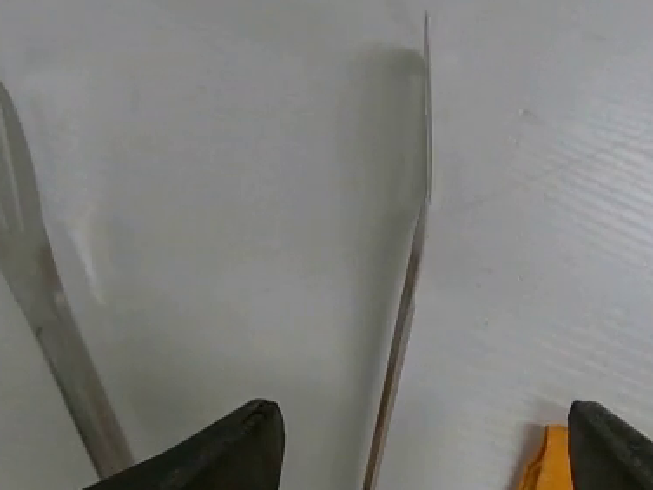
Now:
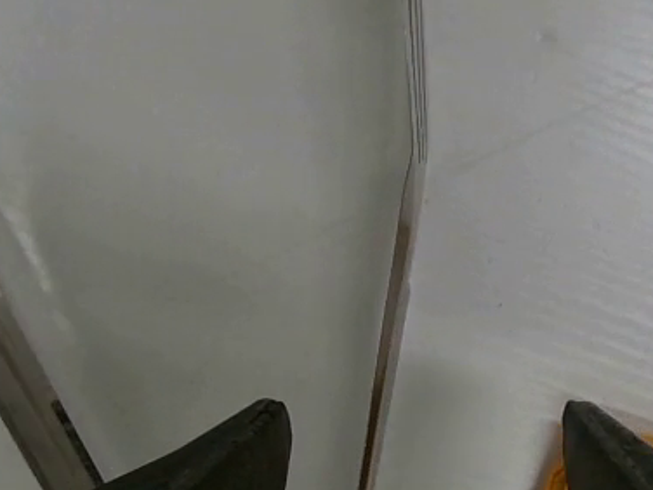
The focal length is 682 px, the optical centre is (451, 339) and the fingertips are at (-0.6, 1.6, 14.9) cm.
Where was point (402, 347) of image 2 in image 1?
[406, 354]
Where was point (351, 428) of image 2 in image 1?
[359, 421]
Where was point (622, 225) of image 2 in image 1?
[585, 260]
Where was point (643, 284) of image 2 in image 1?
[603, 308]
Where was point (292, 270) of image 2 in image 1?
[317, 287]
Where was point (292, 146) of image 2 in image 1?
[323, 189]
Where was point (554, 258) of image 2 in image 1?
[531, 285]
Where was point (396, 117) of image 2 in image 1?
[407, 170]
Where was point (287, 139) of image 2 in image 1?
[319, 184]
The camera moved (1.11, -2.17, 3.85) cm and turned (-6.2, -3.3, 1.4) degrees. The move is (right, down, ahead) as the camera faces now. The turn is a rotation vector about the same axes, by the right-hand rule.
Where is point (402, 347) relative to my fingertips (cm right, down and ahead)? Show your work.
Match in image 1: (406, 354)
Lens distortion: small
Corrected for the turn = (406, 354) rotated by (6.2, 3.3, -1.4) degrees = (445, 281)
Parallax in y = 281 − 347 = -66 px
Pixels from centre = 281 − 339 = -58 px
Depth = (focal length × move down − pixels from centre × move ahead) ÷ parallax = (682 × (-2.17) − (-58) × 3.85) ÷ (-66) = (-1479.94 − (-223.3)) ÷ (-66) = -1256.64 ÷ (-66) = 19.0 cm
Right of the camera = (x − centre x) × depth ÷ focal length = (402 − 451) × 19.0 ÷ 682 = -1.4 cm
Down from the camera = (y − centre y) × depth ÷ focal length = (347 − 339) × 19.0 ÷ 682 = 0.2 cm
From the fingertips = (right, down, depth) − fingertips = (-1.4, 0.2, 19.0) − (-0.6, 1.6, 14.9) = (-0.8, -1.4, 4.1) cm
Would the fingertips close on that exact spot? no
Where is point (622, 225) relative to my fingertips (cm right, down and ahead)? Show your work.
Match in image 1: (585, 260)
Lens distortion: small
Corrected for the turn = (585, 260) rotated by (6.2, 3.3, -1.4) degrees = (626, 178)
Parallax in y = 178 − 225 = -47 px
Pixels from centre = 178 − 339 = -161 px
Depth = (focal length × move down − pixels from centre × move ahead) ÷ parallax = (682 × (-2.17) − (-161) × 3.85) ÷ (-47) = (-1479.94 − (-619.85)) ÷ (-47) = -860.09 ÷ (-47) = 18.3 cm
Right of the camera = (x − centre x) × depth ÷ focal length = (622 − 451) × 18.3 ÷ 682 = 4.6 cm
Down from the camera = (y − centre y) × depth ÷ focal length = (225 − 339) × 18.3 ÷ 682 = -3.1 cm
From the fingertips = (right, down, depth) − fingertips = (4.6, -3.1, 18.3) − (-0.6, 1.6, 14.9) = (5.2, -4.7, 3.4) cm
Would the fingertips close on that exact spot? no
